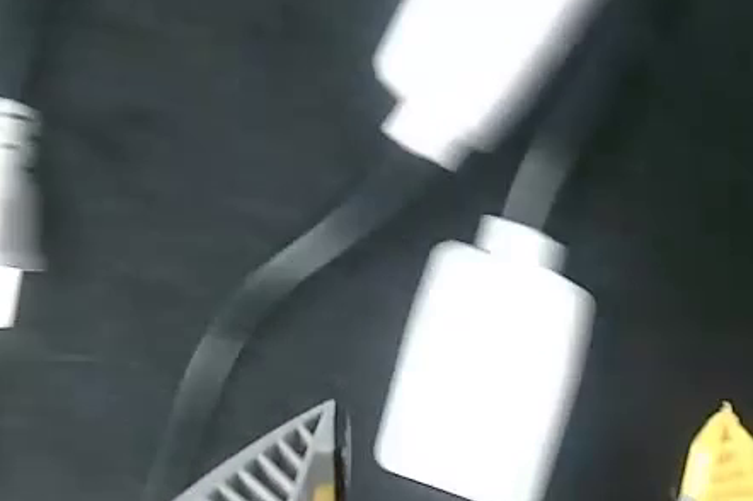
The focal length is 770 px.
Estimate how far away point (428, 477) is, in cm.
16.2
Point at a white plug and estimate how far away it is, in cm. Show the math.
Location: (491, 360)
Edge pixels: (450, 492), (531, 229)
Size in the image = √((531 − 450)² + (492 − 229)²) = 275 px
Physical size ≈ 5.8 cm
Depth = focal length × physical size ÷ size in the image = 770 × 5.8 ÷ 275 = 16.2 cm
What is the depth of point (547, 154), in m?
0.175
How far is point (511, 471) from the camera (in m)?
0.159
